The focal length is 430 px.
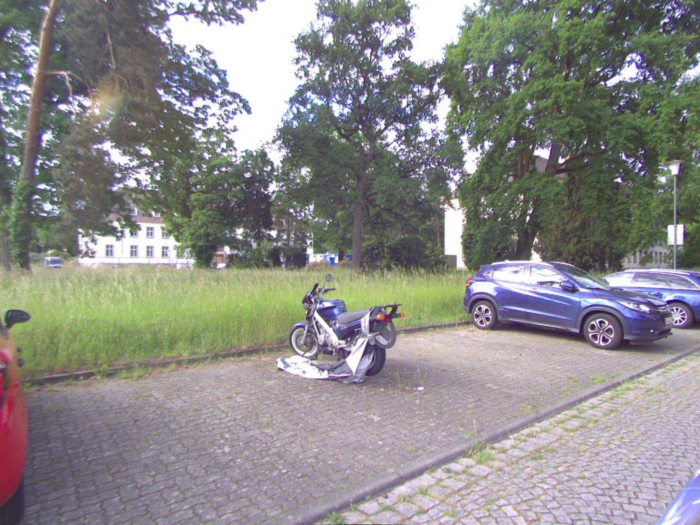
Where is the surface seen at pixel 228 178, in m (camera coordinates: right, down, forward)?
(-13.58, -9.11, 49.09)

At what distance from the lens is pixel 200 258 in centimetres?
5164

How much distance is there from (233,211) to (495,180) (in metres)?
33.6

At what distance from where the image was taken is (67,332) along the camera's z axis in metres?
6.47

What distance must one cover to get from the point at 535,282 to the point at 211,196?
141 ft

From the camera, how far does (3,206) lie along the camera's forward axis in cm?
2318

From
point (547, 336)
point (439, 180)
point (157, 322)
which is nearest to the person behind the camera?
point (157, 322)

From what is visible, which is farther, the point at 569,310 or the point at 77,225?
the point at 77,225

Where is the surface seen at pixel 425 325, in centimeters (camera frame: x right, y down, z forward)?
(172, 138, 990)

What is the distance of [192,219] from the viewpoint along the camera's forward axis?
47.5 metres

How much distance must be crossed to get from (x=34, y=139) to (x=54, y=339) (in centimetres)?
1830

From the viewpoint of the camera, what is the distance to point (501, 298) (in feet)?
31.8

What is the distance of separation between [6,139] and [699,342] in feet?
88.9

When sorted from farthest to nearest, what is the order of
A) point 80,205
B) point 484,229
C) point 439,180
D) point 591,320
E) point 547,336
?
point 484,229 → point 439,180 → point 80,205 → point 547,336 → point 591,320

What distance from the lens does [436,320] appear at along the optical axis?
10295 millimetres

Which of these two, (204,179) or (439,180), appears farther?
(204,179)

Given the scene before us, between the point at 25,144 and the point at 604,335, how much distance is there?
23.6m

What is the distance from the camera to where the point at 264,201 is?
51.6m

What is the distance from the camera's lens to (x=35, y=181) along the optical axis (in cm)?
2193

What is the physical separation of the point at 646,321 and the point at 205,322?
7730 millimetres

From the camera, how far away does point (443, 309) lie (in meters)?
11.3

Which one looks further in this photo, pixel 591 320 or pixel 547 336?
pixel 547 336

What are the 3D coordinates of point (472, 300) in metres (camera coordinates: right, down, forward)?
(2.95, 0.88, 10.32)
